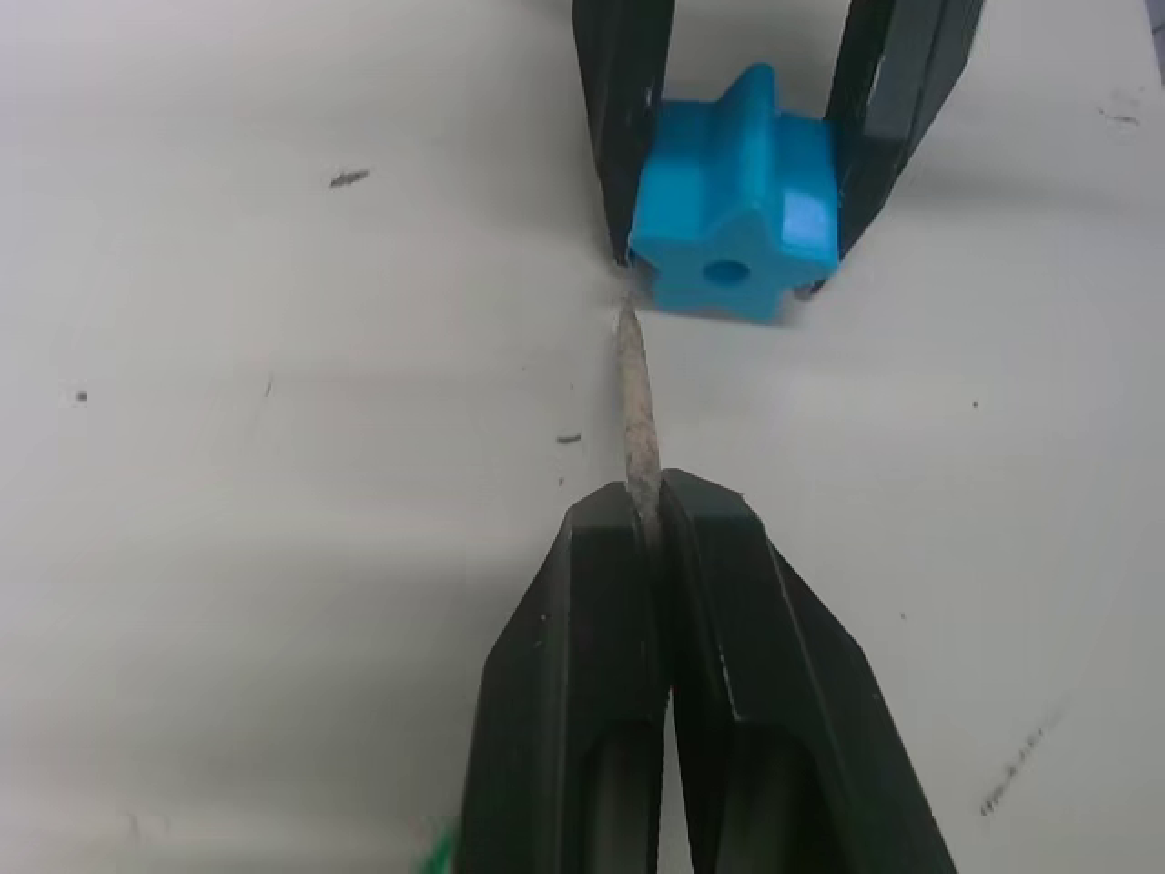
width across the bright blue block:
3.1cm
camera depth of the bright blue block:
10.8cm
